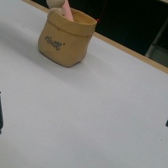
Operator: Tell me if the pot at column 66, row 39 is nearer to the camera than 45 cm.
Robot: yes
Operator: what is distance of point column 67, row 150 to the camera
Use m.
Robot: 0.18 m
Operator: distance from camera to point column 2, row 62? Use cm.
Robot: 26 cm
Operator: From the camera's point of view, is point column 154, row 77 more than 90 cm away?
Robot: no
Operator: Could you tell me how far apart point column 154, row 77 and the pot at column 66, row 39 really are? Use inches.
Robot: 8 in
